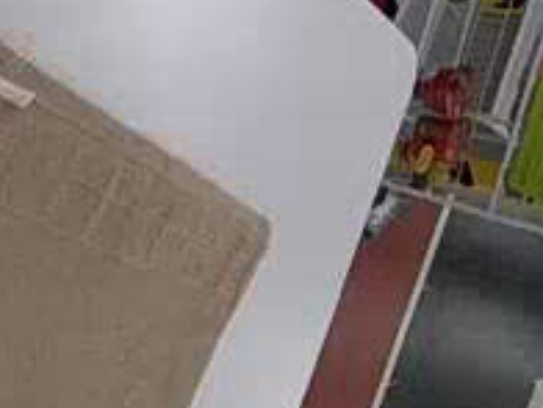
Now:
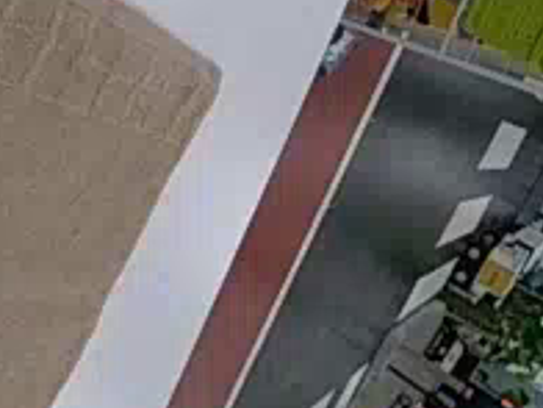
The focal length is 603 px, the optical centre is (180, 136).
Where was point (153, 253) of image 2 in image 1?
out of view
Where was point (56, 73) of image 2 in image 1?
[114, 225]
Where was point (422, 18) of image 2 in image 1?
[466, 179]
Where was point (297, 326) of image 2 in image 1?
out of view
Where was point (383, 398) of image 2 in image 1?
out of view
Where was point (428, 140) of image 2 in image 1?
[490, 308]
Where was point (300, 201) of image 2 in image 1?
[358, 378]
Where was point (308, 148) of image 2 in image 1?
[362, 318]
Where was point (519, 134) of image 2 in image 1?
out of view
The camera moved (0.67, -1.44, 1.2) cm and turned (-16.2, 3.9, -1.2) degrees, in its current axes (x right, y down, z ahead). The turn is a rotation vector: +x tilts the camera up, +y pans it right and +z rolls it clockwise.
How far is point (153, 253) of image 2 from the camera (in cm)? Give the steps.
Match in image 1: out of view, so can't triangulate
Depth by eye: about 52.7 cm
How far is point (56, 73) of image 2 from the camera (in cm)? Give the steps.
Match in image 1: (114, 225)
Lens distortion: small
Without the rotation = (114, 225) rotated by (16.2, -3.9, 1.2) degrees = (72, 51)
Shift in y = 51 - 73 = -22 px
Pixels from centre = 51 - 136 = -85 px
Depth = (focal length * move down - pixels from centre * move ahead) / shift = (603 * (-1.44) - (-85) * 1.2) / (-22) = (-868.32 - (-102)) / (-22) = -766.32 / (-22) = 34.8 cm
